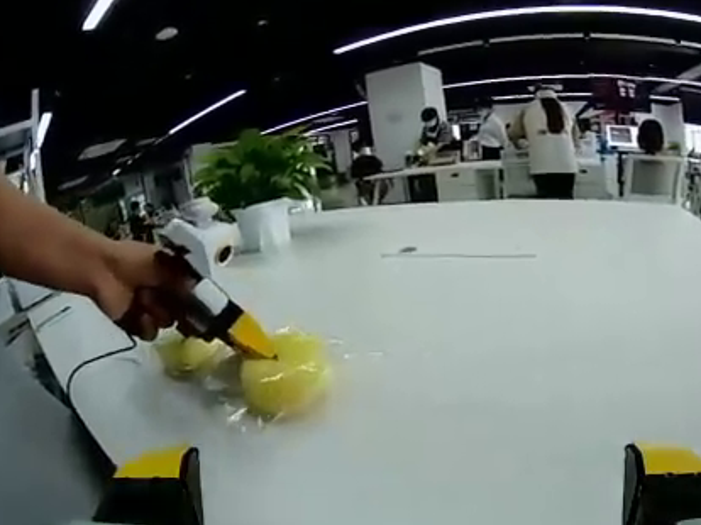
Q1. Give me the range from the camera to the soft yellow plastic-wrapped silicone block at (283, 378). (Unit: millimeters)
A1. Somewhere near 291 mm.

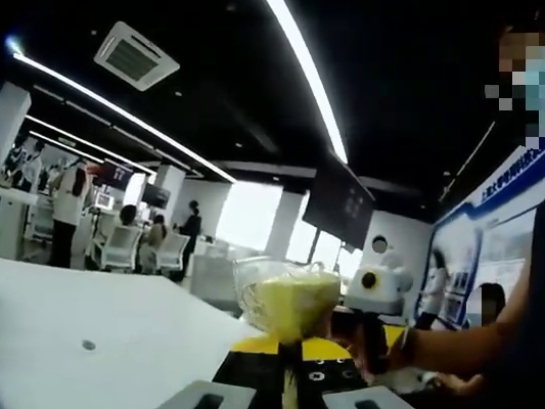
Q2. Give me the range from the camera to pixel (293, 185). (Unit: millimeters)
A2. Somewhere near 5068 mm.

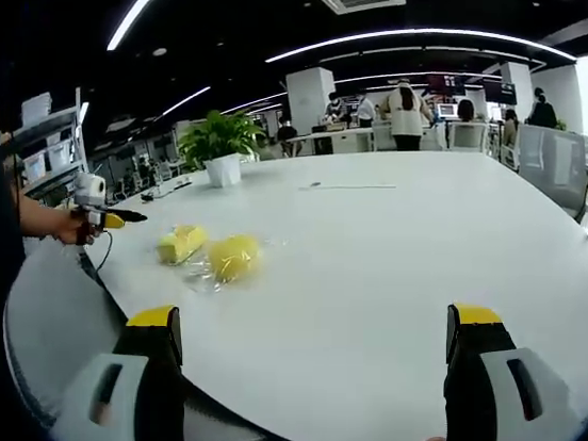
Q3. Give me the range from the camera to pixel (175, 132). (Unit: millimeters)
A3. Somewhere near 5337 mm.

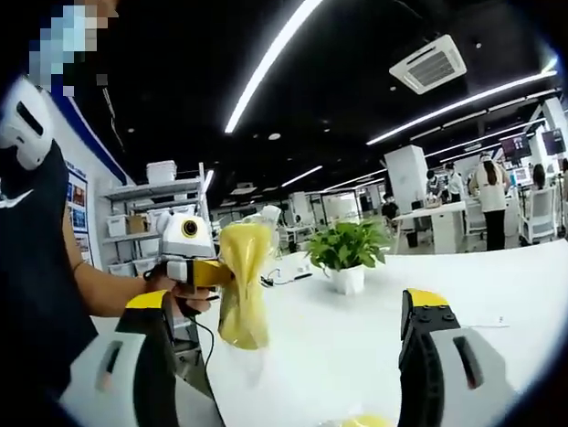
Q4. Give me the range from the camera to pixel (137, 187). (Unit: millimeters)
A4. Somewhere near 1822 mm.

